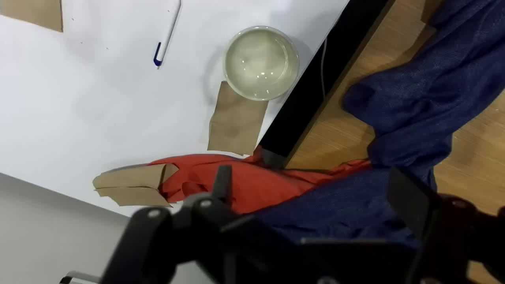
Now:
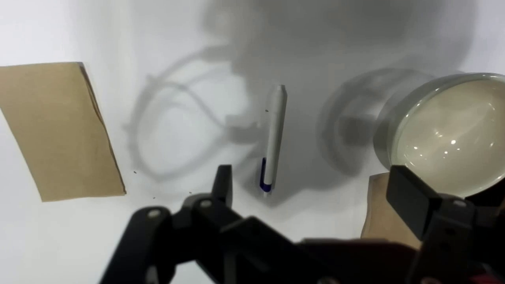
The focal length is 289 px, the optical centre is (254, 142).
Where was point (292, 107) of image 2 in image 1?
[184, 13]
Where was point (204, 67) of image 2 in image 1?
out of view
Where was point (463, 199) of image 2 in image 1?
on the gripper
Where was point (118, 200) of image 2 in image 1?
[57, 36]
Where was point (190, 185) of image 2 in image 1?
[107, 41]
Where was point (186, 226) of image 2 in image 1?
on the gripper
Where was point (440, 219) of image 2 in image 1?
on the gripper
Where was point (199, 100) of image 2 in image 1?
out of view
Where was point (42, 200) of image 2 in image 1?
out of view
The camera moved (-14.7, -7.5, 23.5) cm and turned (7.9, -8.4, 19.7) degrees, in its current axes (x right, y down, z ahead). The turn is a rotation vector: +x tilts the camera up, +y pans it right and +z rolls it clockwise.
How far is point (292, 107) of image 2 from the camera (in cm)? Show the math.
Match in image 1: (184, 13)
Lens distortion: small
Corrected for the turn = (184, 13) rotated by (-7.9, 8.4, -19.7) degrees = (199, 82)
Disparity in x = 199 - 292 = -93 px
Pixels from centre = 199 - 254 = -55 px
Depth = (focal length × move right - pixels from centre × move ahead) / disparity = (289 × (-14.7) - (-55) × 23.5) / (-93) = (-4248.3 - (-1292.5)) / (-93) = -2955.8 / (-93) = 31.8 cm
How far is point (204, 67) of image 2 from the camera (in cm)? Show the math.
Match in image 1: out of view, so can't triangulate
Depth by eye ≈ 29.4 cm
